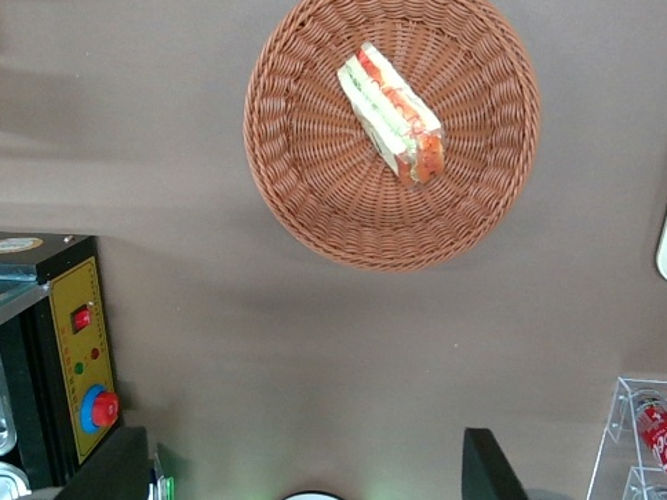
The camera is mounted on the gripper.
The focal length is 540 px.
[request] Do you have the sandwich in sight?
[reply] Yes.
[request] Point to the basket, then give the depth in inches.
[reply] (306, 161), 23 inches
